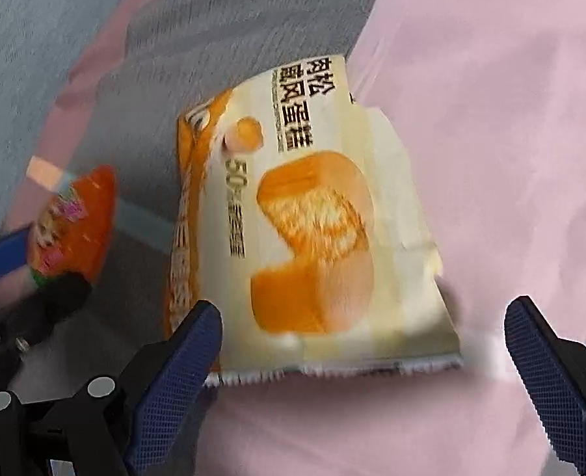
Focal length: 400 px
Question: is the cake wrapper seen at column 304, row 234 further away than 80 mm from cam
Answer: yes

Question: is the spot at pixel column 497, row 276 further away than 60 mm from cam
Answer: yes

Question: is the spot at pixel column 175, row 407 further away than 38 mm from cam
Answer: yes

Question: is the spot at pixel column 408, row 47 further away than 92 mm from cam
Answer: yes

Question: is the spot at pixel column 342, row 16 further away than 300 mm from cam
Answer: no

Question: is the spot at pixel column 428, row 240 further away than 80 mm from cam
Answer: yes

